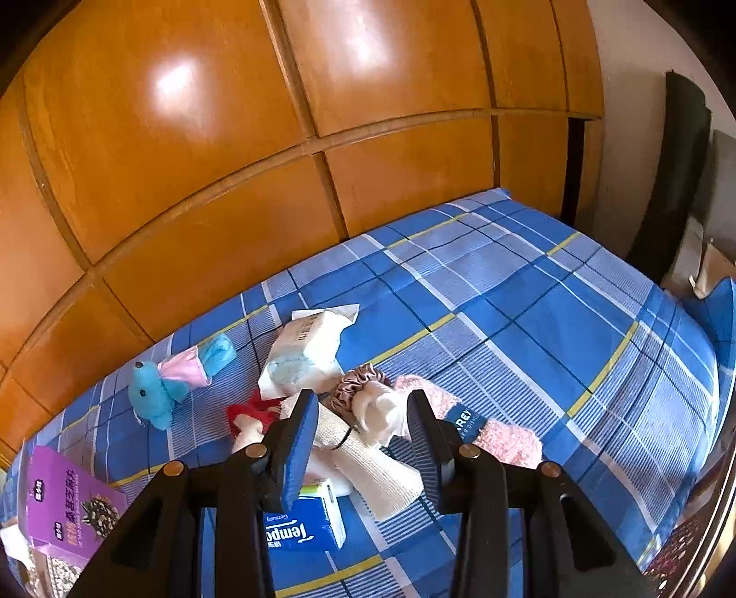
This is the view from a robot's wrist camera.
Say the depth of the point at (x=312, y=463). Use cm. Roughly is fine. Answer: I'd estimate 19 cm.
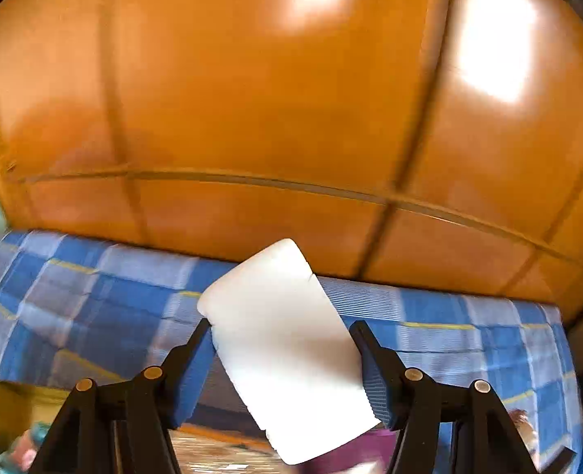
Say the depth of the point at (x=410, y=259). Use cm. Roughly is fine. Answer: I'd estimate 39 cm.
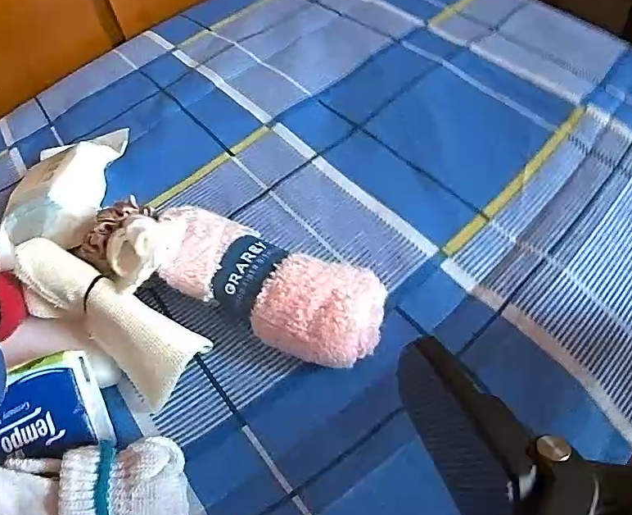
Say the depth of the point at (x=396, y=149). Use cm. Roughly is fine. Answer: I'd estimate 32 cm.
